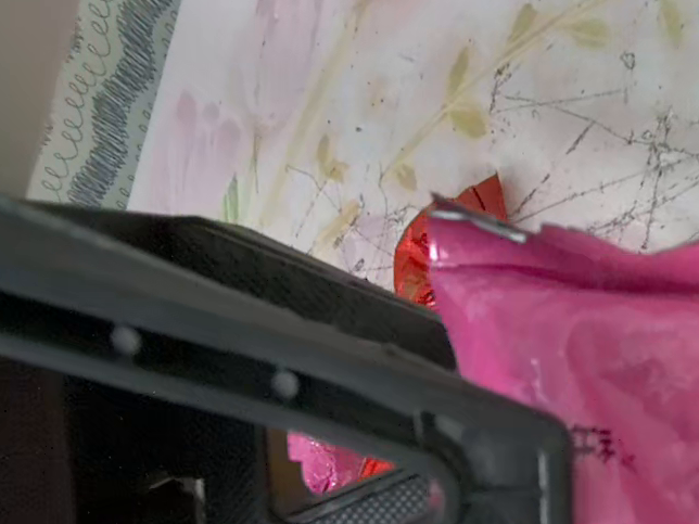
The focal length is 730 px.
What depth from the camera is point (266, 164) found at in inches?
21.33

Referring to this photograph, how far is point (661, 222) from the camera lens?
0.29 metres

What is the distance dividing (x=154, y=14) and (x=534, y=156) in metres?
0.44

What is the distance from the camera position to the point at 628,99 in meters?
0.32

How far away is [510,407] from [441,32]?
0.37m

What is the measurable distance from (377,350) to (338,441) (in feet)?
0.04

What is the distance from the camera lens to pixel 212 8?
2.078 ft

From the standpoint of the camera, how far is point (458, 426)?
0.288 ft

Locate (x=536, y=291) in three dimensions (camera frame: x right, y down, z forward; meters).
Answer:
(0.026, 0.003, 0.102)

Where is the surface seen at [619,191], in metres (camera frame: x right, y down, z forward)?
(0.118, -0.031, 0.315)

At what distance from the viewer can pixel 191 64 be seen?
2.121 feet

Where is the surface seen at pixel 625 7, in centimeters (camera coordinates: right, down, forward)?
(12.5, -10.9, 33.1)

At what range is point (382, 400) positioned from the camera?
0.292ft

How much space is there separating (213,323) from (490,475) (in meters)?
0.04

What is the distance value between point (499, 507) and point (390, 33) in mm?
404

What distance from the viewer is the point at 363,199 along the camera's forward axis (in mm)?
456

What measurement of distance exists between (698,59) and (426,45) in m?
0.17

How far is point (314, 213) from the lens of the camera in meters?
0.49
